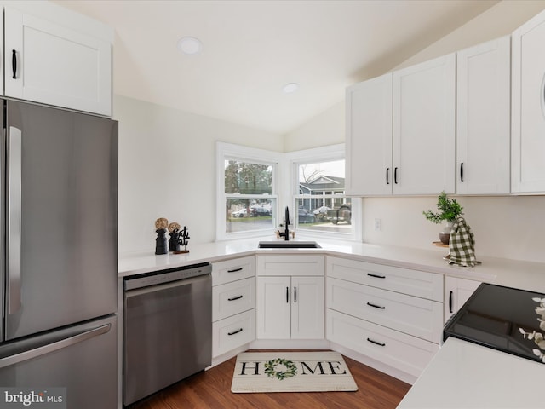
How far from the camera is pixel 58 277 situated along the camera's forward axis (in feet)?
4.45

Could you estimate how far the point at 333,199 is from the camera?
3.29m

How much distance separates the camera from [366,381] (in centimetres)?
209

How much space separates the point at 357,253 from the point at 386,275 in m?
0.28

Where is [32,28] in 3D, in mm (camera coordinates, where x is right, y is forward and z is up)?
(-1187, 1379, 870)

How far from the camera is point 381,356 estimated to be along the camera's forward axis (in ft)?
6.94

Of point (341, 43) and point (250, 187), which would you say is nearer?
point (341, 43)

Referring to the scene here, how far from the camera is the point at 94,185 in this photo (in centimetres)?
147

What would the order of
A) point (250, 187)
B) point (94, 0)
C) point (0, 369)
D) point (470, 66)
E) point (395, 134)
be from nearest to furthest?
1. point (0, 369)
2. point (94, 0)
3. point (470, 66)
4. point (395, 134)
5. point (250, 187)

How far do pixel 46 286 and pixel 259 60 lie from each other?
2.03 m

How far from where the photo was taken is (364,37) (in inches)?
84.5

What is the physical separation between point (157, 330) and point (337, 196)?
2225 mm

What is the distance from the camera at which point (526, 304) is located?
1.13 m

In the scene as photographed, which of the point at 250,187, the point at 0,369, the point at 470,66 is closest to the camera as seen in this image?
the point at 0,369

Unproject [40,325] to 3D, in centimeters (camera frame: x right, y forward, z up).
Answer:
(-110, 132, -57)

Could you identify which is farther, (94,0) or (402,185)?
(402,185)

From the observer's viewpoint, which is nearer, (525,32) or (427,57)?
(525,32)

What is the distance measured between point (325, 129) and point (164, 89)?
1.76 meters

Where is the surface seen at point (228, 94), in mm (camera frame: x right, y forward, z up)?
(-411, 2611, 1034)

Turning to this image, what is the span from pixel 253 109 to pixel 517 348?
2.72 metres

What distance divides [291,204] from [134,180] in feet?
6.33

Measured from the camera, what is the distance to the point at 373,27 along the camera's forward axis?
205 cm

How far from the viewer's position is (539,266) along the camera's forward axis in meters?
1.83
